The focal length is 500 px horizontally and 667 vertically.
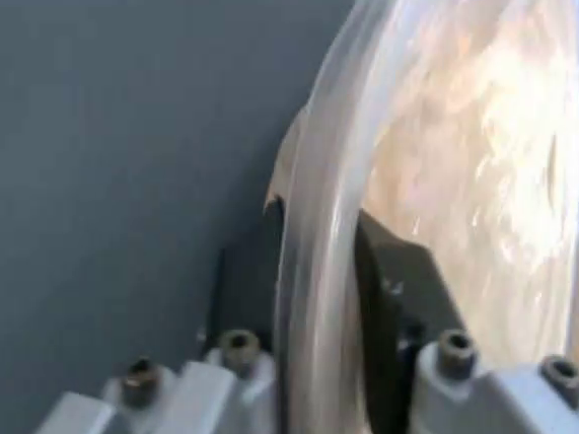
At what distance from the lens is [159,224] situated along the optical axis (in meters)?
0.143

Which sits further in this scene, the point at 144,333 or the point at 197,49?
the point at 197,49

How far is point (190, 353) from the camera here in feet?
0.467

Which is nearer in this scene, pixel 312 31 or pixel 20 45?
pixel 20 45

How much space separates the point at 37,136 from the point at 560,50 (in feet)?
0.567

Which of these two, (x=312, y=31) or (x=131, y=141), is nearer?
(x=131, y=141)

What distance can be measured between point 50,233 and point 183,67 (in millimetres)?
62

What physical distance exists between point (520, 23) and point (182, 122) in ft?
0.379

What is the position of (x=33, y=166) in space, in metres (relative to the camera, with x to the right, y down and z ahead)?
(-0.063, -0.009, 0.119)

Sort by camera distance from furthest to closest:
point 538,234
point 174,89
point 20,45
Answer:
point 538,234, point 174,89, point 20,45

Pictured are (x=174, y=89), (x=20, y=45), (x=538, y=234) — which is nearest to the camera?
(x=20, y=45)

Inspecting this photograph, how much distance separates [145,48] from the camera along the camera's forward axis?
151 millimetres

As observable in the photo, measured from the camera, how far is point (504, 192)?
18.3cm

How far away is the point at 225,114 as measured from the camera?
0.170 m

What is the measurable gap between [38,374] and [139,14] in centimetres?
8.5

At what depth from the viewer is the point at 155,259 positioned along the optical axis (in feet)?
0.460

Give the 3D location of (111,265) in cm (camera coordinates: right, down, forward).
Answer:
(-4.8, 1.0, 13.0)

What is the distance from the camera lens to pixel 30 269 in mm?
115

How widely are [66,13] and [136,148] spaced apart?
32mm

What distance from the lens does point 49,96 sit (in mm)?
125

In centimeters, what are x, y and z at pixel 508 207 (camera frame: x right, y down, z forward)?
(8.0, -0.2, 18.4)

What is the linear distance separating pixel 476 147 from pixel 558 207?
4.4 cm

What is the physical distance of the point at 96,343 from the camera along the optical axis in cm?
12.3
